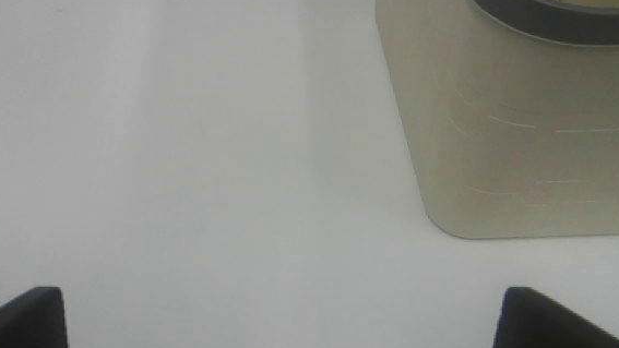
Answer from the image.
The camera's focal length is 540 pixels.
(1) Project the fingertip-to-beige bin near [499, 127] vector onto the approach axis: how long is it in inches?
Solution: 8.0
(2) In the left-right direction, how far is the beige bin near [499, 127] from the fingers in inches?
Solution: 5.1 to the right
